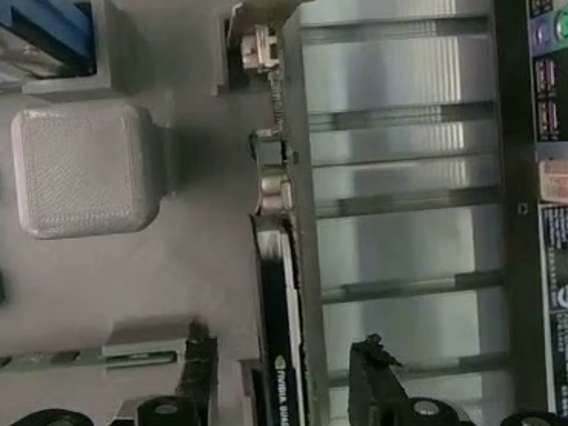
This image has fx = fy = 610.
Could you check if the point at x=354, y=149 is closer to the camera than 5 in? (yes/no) no
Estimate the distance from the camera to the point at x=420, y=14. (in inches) 10.8
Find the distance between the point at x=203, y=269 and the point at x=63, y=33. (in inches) 4.8
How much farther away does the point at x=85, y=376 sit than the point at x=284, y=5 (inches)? 4.4
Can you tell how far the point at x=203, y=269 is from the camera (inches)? 10.7
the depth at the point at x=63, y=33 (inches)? 7.6
